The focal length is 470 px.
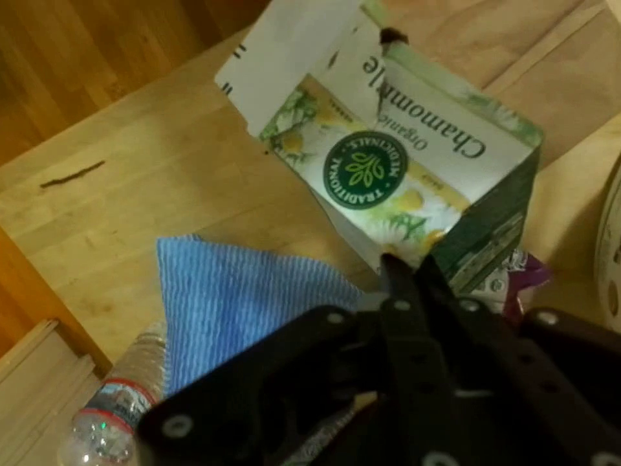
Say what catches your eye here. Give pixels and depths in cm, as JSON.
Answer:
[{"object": "box", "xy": [374, 167], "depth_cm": 16.8}]

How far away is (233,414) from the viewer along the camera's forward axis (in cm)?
8.8

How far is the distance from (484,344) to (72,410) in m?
2.069

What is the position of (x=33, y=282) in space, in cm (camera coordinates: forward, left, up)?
(184.1, 106.3, -19.0)

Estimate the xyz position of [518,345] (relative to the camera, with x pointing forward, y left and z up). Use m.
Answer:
(0.102, -0.045, -0.024)

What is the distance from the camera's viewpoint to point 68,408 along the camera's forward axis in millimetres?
1815

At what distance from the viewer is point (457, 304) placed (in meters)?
0.127

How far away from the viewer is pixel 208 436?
0.084 m

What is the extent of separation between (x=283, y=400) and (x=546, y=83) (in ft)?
1.143

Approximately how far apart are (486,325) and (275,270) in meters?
0.359

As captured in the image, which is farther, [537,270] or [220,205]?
[220,205]

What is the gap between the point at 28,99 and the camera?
1.475 meters

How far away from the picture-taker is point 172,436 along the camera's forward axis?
0.270ft

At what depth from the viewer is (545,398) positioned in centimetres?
8.5

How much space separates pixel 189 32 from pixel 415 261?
4.311 feet

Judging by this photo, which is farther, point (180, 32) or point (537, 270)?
point (180, 32)

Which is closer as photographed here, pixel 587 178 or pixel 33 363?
pixel 587 178

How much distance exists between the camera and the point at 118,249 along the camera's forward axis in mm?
504
